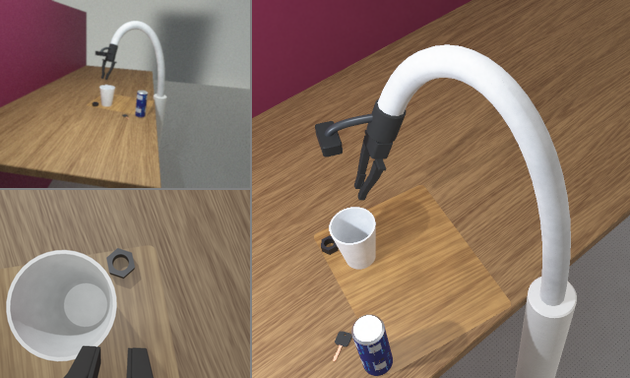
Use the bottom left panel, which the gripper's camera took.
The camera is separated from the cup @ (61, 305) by 26.1 centimetres.
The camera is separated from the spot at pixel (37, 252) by 28.1 centimetres.
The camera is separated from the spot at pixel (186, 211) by 28.7 centimetres.
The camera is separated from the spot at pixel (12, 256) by 28.1 centimetres.
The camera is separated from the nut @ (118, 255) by 26.7 centimetres.
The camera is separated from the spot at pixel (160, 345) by 26.9 centimetres.
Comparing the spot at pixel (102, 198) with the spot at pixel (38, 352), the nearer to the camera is the spot at pixel (38, 352).
